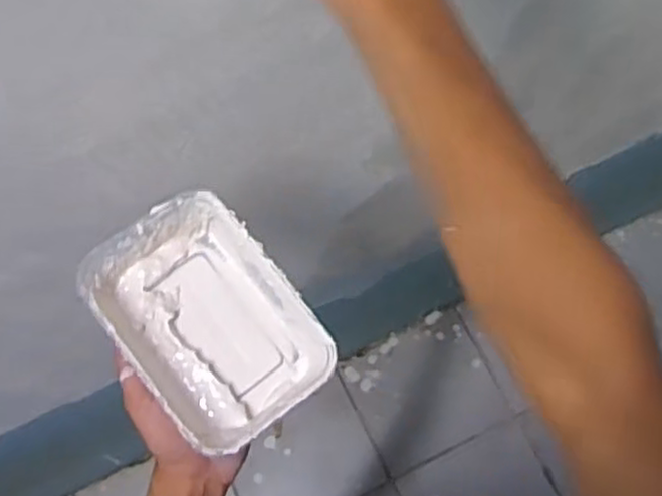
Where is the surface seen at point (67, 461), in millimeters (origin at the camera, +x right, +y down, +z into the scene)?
(-489, 396, 1390)

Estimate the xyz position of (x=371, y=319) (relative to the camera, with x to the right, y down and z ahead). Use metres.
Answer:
(0.084, 0.150, 1.547)

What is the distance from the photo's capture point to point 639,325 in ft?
1.151

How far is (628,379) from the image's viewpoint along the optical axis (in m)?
0.343

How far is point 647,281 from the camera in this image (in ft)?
5.573

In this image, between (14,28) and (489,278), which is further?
(14,28)

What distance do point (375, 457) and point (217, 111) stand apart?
109.5 centimetres

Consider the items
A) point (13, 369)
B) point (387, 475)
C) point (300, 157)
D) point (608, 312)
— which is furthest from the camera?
point (387, 475)

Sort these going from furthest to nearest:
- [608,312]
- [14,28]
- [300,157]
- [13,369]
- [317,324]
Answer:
[13,369]
[300,157]
[317,324]
[14,28]
[608,312]

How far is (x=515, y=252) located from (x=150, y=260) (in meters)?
0.304

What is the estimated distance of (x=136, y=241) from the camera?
21.33 inches

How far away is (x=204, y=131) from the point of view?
586 millimetres

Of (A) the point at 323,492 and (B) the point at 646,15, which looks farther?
(A) the point at 323,492

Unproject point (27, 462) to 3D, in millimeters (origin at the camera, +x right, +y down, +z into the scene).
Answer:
(-543, 384, 1343)

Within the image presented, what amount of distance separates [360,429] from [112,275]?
1.047 metres

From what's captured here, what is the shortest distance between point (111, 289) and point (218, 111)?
155mm

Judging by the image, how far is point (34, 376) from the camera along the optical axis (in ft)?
2.836

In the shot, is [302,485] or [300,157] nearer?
[300,157]

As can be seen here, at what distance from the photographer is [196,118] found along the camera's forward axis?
563mm

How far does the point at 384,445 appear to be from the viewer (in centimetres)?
145.9

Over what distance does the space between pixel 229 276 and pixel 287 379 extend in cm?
9.1

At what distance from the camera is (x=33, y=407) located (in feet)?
3.132

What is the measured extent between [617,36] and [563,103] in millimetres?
97
